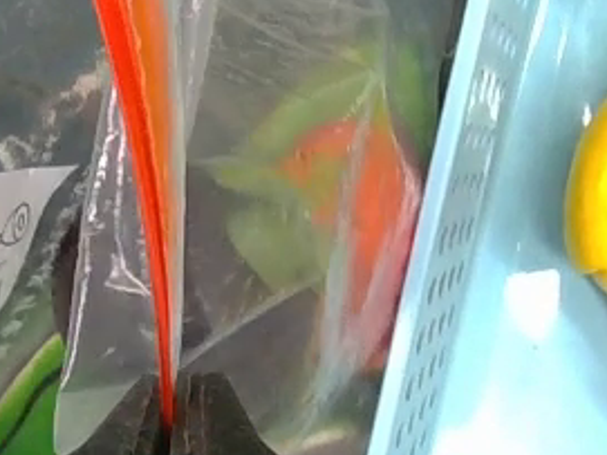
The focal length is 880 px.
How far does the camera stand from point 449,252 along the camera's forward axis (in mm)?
271

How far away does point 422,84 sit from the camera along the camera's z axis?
30.8 centimetres

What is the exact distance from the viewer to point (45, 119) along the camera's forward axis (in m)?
0.365

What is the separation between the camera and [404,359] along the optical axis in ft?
0.829

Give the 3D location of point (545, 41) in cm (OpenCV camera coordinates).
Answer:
(8.0, -6.2, 30.8)

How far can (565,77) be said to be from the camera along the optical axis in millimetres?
307

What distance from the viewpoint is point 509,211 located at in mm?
316

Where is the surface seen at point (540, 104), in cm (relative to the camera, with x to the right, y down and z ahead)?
(8.0, -4.1, 31.0)

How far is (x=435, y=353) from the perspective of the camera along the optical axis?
0.955 feet

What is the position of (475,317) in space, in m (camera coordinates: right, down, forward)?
(0.061, 0.033, 0.322)

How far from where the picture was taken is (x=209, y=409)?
0.381 feet

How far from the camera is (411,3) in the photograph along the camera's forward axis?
0.313 meters
